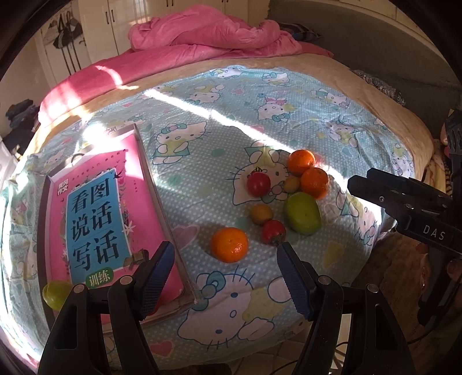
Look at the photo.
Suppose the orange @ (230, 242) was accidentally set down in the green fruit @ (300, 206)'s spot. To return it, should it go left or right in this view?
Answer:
left
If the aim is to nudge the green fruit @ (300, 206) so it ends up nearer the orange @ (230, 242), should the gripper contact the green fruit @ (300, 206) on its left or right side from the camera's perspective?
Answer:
right
